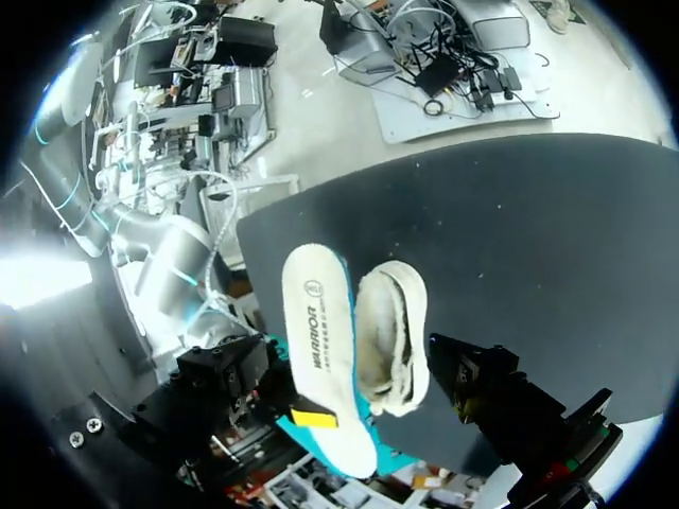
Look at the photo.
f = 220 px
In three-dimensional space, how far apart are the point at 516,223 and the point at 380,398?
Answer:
27.7cm or so.
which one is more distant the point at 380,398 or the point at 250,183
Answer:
I think the point at 250,183.
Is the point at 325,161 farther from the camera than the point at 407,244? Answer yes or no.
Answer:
Yes.
